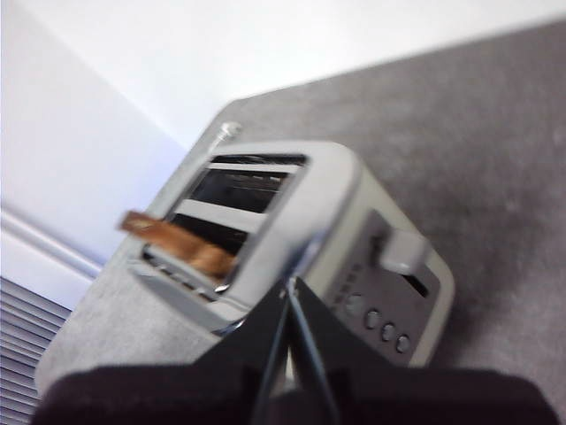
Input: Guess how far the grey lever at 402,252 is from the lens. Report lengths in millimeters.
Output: 237 mm
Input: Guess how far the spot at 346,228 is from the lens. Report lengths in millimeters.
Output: 237 mm
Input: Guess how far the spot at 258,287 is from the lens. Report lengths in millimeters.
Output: 230 mm
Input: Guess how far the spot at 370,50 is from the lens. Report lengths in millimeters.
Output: 655 mm
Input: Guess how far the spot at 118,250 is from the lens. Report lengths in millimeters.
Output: 905 mm
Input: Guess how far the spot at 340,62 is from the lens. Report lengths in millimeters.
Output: 717 mm
